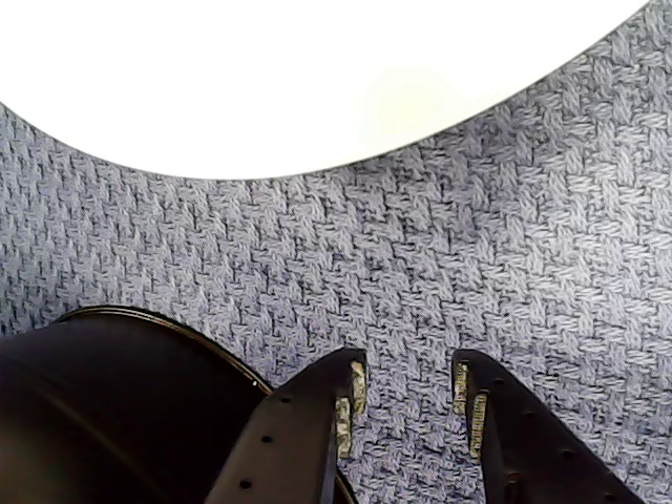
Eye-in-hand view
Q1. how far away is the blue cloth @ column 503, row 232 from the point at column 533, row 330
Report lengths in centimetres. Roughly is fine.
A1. 2 cm.

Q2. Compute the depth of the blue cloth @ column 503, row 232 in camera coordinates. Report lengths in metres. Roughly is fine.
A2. 0.11 m.

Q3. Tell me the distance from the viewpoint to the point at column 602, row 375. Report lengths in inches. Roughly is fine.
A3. 5 in.

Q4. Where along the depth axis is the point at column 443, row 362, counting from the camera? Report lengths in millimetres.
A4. 128 mm.

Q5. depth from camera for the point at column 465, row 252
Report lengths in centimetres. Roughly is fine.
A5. 12 cm.

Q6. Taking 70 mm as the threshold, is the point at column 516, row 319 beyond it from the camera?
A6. Yes.

